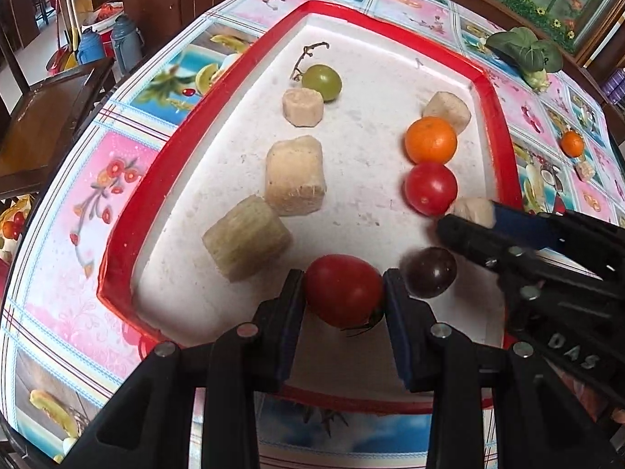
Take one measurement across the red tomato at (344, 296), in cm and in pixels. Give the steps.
Physical span ≈ 3.1 cm
Edge pixels: (344, 254), (344, 330)
Apparent span = 330 − 254 = 76 px
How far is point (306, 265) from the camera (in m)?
0.132
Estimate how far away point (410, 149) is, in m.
0.170
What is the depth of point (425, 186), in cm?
14.6
